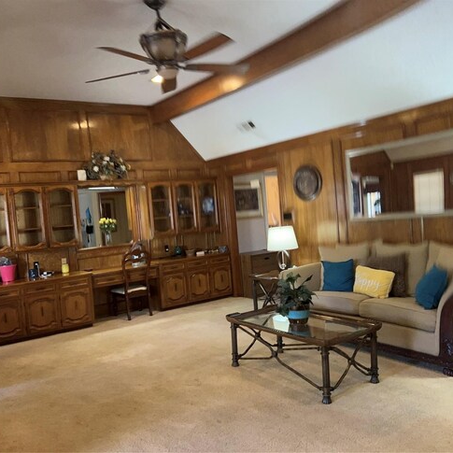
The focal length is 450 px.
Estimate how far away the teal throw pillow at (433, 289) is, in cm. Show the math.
Edge pixels: (441, 267), (421, 307)
Physical size ~ 37.2 cm
Size in pixels = sqrt((441 - 421)**2 + (307 - 267)**2) = 45 px
Distance = focal length * physical size / size in pixels = 450 * 37.2 / 45 = 372.0 cm
